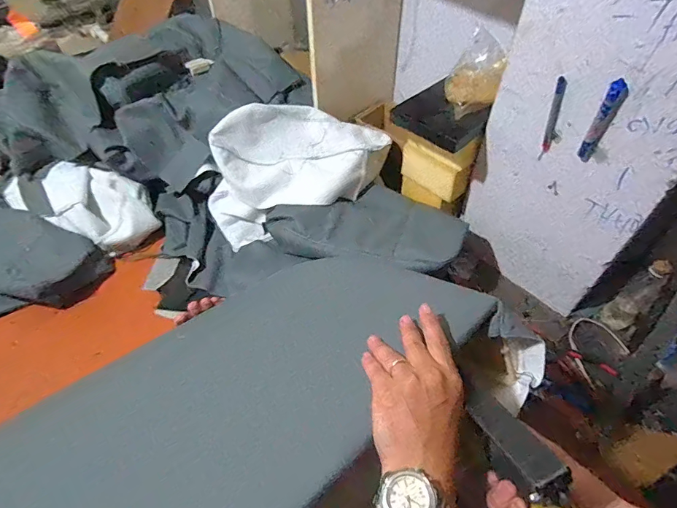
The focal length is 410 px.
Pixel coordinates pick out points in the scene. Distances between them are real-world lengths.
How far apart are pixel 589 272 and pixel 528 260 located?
0.126 metres

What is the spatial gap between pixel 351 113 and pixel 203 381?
2.563ft

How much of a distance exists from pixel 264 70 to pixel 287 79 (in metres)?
0.065

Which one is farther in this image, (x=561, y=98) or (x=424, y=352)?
(x=561, y=98)

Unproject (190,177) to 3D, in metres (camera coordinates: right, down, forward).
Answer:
(-0.370, -0.192, 1.030)

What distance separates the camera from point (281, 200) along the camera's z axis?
95.4 centimetres

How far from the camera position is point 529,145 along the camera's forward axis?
741 millimetres

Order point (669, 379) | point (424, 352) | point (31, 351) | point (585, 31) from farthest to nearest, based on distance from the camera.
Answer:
point (31, 351), point (669, 379), point (585, 31), point (424, 352)

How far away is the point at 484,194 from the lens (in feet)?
2.881

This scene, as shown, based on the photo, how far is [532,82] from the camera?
2.195 ft

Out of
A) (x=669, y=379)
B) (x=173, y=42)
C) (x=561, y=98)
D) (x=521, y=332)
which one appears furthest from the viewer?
(x=173, y=42)

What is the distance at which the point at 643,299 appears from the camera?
816mm

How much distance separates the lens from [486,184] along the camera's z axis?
0.859 meters

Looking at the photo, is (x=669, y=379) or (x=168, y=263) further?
(x=168, y=263)

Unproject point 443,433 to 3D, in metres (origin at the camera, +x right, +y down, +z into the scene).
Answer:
(0.090, 0.152, 0.349)

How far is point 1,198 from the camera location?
1047 millimetres

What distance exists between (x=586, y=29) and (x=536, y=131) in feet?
0.573

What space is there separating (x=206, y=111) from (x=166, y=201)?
0.243 metres

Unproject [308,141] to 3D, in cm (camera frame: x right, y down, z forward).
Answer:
(-7.3, -28.4, 102.1)

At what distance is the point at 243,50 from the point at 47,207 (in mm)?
626

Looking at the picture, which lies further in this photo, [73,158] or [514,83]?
[73,158]

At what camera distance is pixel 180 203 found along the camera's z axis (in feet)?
3.388

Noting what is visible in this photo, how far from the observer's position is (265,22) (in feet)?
4.123
